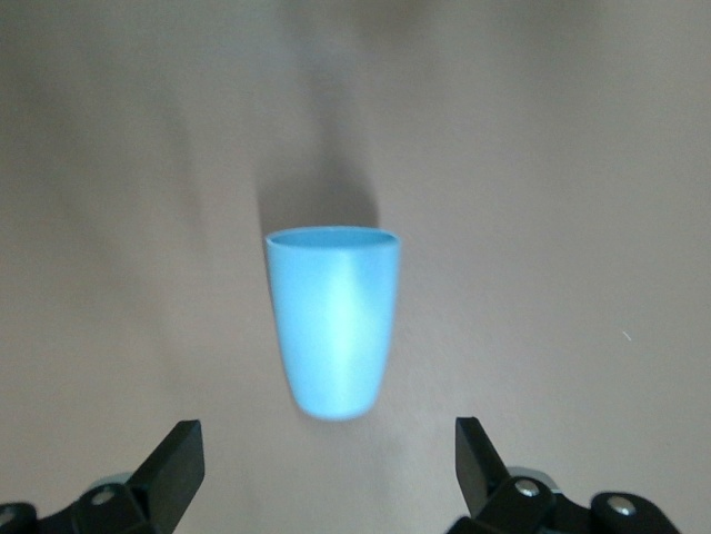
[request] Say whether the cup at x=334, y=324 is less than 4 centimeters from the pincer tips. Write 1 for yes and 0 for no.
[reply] 0
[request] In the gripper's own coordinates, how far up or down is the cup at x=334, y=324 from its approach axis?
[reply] up: 2.3 centimeters
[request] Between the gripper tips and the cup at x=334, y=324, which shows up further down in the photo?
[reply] the gripper tips
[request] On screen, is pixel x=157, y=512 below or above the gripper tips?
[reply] below
